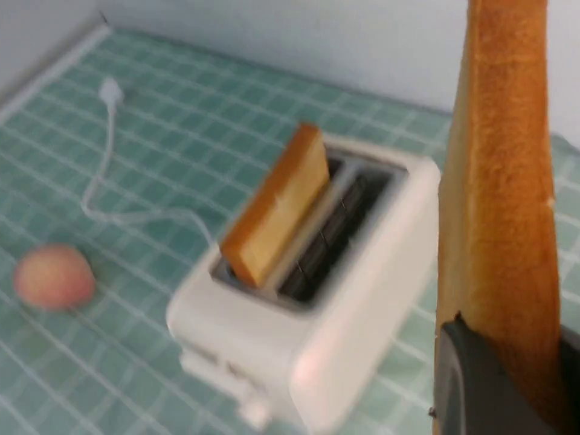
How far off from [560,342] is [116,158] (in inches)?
29.40

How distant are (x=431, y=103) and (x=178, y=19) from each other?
424mm

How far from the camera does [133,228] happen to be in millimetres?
683

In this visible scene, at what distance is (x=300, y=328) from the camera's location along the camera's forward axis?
0.356 metres

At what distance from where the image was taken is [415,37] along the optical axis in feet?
1.944

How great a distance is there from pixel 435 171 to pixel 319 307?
0.456 ft

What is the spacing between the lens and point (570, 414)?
85 millimetres

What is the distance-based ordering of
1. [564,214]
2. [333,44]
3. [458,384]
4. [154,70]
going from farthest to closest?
[154,70] → [333,44] → [564,214] → [458,384]

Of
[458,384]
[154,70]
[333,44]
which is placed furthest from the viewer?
[154,70]

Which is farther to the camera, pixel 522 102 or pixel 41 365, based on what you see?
pixel 41 365

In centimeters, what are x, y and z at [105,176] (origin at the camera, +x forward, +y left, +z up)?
(75.8, 25.5, 5.6)

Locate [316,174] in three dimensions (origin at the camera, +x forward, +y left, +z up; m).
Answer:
(0.401, -0.019, 0.031)

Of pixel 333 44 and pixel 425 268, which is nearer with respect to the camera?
pixel 425 268

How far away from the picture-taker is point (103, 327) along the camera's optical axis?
1.974 ft

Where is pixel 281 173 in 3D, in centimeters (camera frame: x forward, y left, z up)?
(37.0, 0.6, 3.0)

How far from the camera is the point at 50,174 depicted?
31.04 inches

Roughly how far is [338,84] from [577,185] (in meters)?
0.327

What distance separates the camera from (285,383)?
339 mm

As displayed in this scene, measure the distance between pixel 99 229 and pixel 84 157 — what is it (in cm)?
15.3

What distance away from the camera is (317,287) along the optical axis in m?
0.375

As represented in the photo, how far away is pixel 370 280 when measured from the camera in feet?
1.215

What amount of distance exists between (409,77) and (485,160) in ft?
1.921

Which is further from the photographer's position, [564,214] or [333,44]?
[333,44]
